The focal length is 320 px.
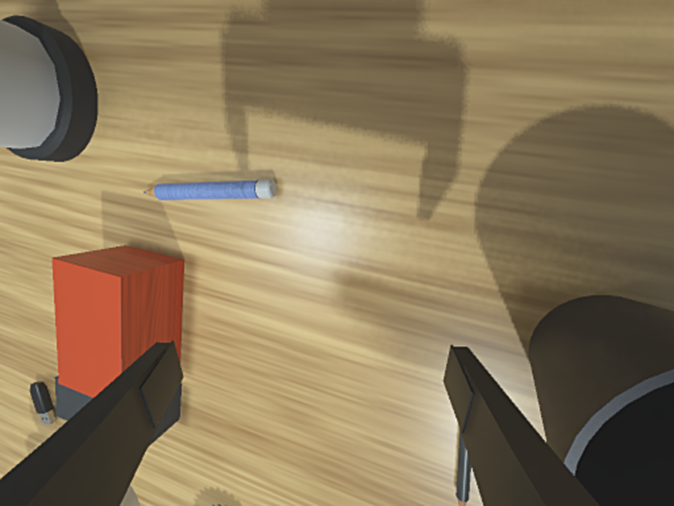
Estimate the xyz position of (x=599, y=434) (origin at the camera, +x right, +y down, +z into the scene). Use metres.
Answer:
(0.121, 0.083, 0.148)

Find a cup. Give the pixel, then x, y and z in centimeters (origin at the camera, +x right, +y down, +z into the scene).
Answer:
[595, 381], at (7.6, 3.8, 9.4)

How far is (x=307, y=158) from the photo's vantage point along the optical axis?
185 mm

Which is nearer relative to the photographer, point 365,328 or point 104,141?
point 365,328

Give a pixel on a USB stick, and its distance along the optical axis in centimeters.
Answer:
(42,402), 28.7 centimeters

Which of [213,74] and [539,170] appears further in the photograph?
[213,74]

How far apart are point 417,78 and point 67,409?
315 mm

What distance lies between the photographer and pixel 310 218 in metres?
0.191

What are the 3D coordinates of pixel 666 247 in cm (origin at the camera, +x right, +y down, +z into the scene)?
(14.8, -0.3, 14.5)

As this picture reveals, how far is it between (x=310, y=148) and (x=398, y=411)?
6.54 inches

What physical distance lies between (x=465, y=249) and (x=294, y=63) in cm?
13.8

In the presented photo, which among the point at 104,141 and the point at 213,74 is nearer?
the point at 213,74

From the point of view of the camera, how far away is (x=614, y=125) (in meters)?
0.142

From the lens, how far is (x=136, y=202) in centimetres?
22.7

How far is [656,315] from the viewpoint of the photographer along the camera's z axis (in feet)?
0.364

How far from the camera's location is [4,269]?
282mm

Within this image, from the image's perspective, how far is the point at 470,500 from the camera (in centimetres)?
19.3

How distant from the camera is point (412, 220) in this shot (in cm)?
17.5

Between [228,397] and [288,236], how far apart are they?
0.130 meters

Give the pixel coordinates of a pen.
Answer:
(215,190)

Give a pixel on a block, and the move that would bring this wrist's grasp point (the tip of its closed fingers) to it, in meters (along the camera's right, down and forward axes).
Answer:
(113,311), offset (-0.119, -0.005, 0.070)
